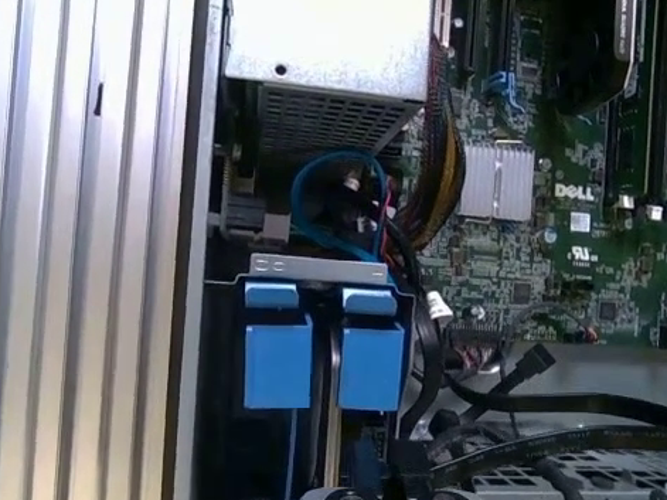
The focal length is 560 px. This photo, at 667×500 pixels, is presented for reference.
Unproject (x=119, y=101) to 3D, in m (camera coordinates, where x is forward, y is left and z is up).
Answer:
(0.325, 0.122, 0.084)

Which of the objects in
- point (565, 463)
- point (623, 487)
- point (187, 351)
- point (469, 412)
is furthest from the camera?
point (469, 412)

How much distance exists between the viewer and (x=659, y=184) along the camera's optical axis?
13.39 inches

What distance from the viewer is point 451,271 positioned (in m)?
0.324

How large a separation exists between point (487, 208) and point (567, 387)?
0.127 meters

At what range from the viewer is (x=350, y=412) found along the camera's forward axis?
18.0 cm

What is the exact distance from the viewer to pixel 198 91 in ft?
0.529

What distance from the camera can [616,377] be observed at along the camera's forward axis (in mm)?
351

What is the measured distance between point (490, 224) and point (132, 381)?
8.88 inches

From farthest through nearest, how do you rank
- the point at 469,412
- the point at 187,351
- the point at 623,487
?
the point at 469,412
the point at 623,487
the point at 187,351

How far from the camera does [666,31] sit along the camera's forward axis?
34.8 cm

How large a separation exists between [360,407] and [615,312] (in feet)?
0.765

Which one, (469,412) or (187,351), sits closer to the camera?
(187,351)

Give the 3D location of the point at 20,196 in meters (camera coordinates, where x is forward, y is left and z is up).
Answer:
(0.312, 0.173, 0.030)

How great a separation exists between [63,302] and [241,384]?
0.185 meters

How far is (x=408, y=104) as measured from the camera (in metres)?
0.178

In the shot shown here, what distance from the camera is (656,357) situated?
1.163 ft

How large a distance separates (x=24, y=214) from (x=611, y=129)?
13.52 inches

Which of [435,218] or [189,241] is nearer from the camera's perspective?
[189,241]

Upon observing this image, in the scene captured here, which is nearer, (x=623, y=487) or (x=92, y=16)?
(x=623, y=487)

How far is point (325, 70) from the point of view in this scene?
0.171 m

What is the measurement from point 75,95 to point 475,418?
0.290 m

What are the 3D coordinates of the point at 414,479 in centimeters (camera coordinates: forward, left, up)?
(12.9, -1.9, -5.4)
